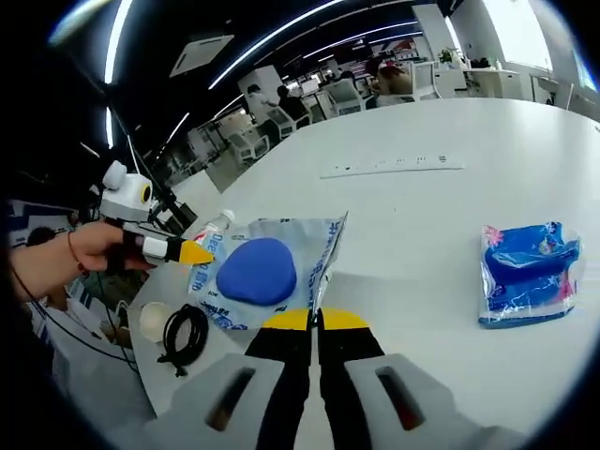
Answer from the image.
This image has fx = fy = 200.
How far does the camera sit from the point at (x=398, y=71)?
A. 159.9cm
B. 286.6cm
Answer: A.
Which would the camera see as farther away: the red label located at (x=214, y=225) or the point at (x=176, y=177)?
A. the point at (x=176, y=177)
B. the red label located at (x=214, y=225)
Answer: A.
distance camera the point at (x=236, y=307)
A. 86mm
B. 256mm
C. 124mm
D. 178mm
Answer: D.
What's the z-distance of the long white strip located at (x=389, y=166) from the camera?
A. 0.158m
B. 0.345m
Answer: B.
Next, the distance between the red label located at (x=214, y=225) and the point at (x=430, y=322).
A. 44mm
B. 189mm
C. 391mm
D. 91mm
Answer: C.
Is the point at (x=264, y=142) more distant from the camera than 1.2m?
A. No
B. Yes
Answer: B.
